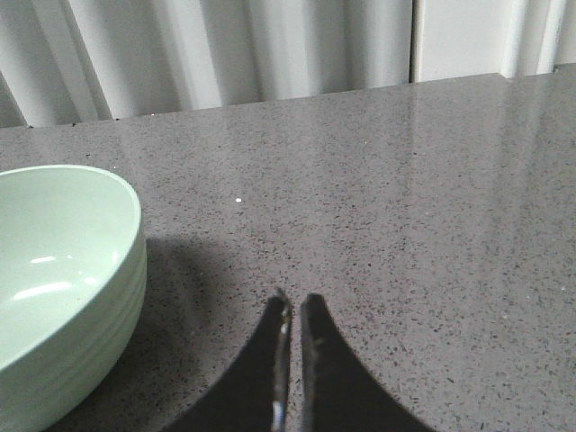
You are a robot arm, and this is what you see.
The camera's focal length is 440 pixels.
[request] How far is the point at [382, 248] from where the picture was taken?
[reply] 34.8 cm
[request] Would you say the point at [333, 265] lies more than 40 cm from where the camera is?
[reply] No
[request] Estimate the camera's range to the point at [223, 269].
[reply] 34.8 cm
[request] Camera-to-point at [236, 13] range?
[reply] 58.8 cm
[request] I want to know how far the point at [175, 299] is from the camera.
[reply] 32.8 cm
